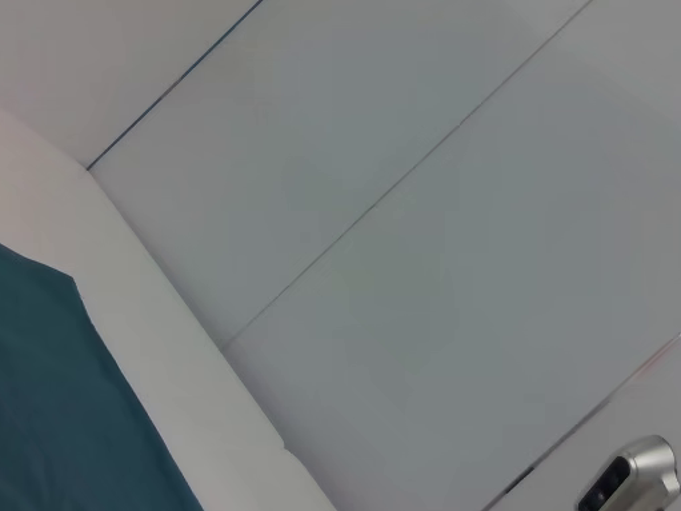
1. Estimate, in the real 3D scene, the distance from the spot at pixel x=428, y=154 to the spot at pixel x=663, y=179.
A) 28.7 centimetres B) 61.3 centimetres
A
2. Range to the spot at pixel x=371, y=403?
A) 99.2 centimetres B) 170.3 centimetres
A
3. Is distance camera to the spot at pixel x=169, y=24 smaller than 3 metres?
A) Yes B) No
A
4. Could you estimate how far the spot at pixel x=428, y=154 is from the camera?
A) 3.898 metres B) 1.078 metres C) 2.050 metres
B
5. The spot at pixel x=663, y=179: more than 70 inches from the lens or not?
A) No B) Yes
A
